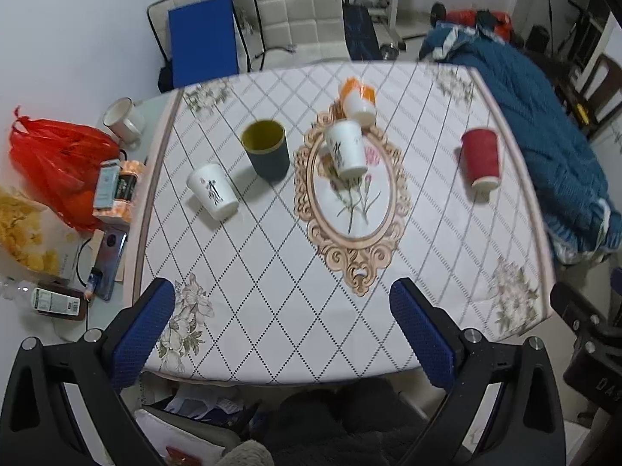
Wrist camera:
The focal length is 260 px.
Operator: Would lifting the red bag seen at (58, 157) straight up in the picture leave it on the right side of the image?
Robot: no
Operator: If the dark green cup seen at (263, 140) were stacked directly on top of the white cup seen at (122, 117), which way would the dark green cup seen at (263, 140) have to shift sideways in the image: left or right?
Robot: left
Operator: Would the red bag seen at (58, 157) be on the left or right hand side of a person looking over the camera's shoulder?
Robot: left
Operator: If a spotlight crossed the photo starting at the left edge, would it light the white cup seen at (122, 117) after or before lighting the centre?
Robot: before
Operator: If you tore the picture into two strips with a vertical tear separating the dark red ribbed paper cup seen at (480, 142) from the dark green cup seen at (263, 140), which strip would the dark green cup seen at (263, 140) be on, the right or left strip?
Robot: left
